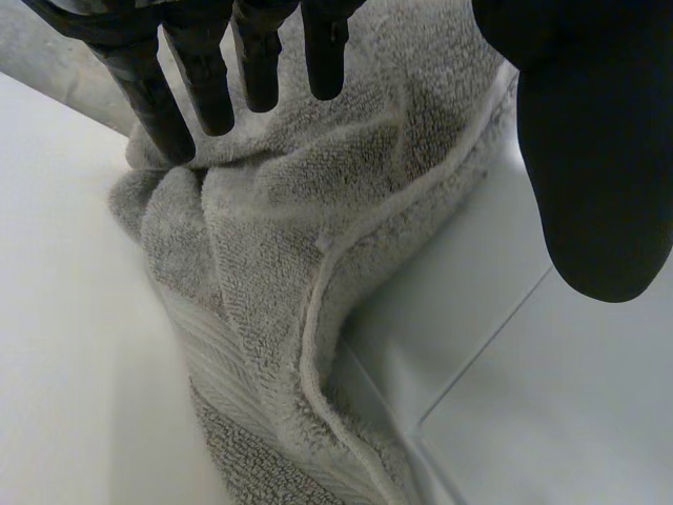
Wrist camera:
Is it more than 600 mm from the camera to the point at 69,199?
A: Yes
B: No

B

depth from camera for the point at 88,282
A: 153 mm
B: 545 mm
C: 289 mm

C

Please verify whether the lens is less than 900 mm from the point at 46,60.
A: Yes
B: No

A

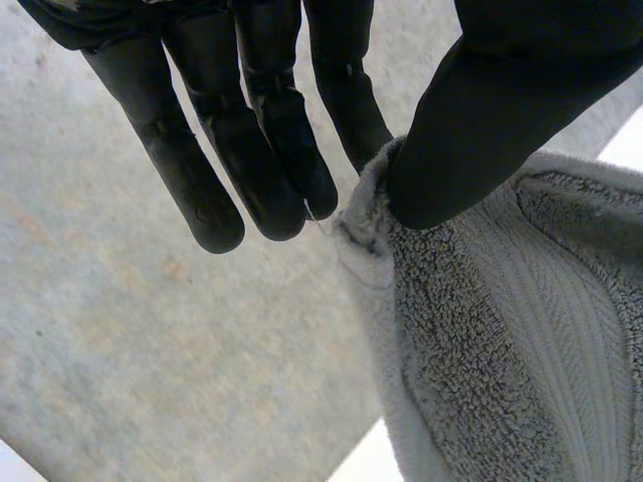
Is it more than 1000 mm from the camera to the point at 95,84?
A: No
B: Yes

A

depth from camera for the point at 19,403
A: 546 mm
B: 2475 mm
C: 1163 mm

A

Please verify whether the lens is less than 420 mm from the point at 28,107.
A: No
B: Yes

A

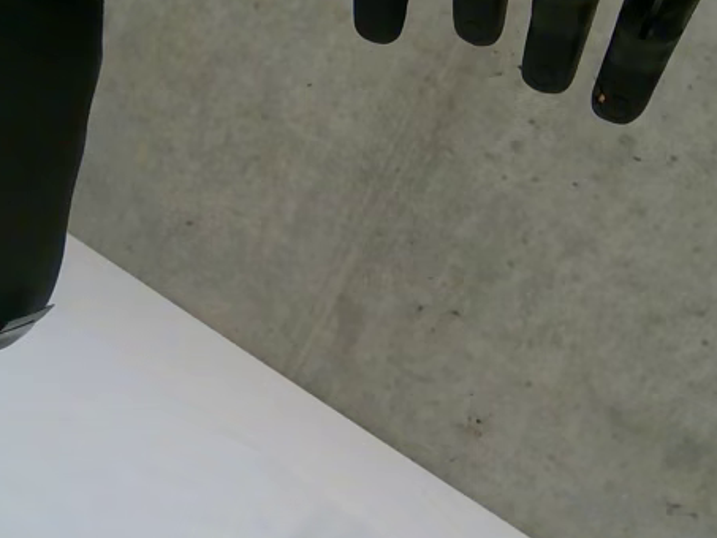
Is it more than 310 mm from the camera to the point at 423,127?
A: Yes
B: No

A

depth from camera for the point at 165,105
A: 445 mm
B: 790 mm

B

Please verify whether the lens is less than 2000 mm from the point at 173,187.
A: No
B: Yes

B

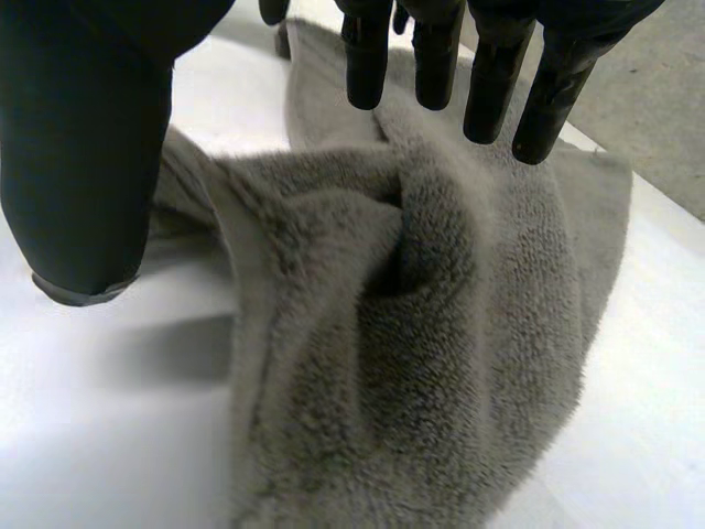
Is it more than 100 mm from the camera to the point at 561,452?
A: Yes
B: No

A

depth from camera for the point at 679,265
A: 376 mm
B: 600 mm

A

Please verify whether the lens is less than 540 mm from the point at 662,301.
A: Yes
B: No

A

